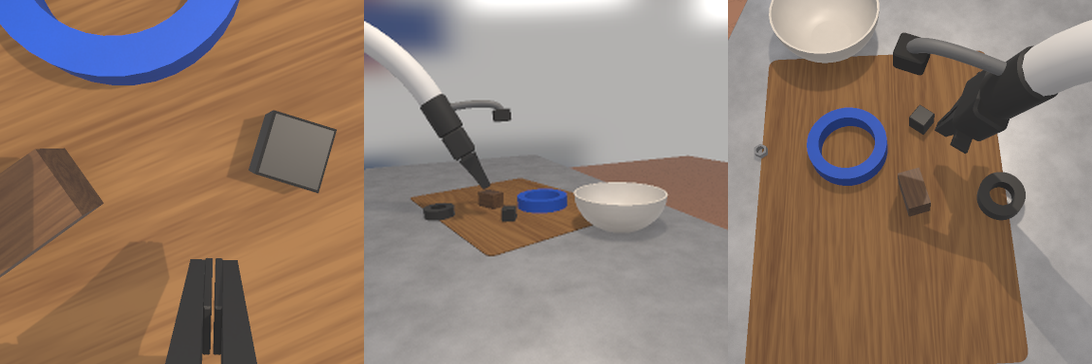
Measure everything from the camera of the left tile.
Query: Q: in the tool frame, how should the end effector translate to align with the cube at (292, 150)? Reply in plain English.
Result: Aiming the tool tip at the cube at (292, 150) without moving forward requires 29 millimetres right and 16 millimetres up.
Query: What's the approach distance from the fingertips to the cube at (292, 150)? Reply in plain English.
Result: Moving straight along its axis, the tool tip reaches the level of the cube at (292, 150) after 49 millimetres.
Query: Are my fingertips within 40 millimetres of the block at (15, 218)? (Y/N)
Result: N
